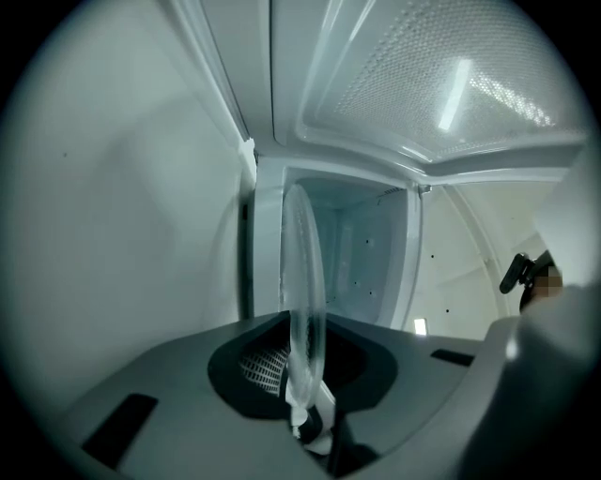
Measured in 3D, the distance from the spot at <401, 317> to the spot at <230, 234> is 25.9 centimetres.
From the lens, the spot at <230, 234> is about 12.5 centimetres away.
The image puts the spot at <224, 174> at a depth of 10.3 centimetres.
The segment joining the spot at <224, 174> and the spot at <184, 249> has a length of 7.2 centimetres.
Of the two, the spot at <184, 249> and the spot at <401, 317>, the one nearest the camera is the spot at <184, 249>.
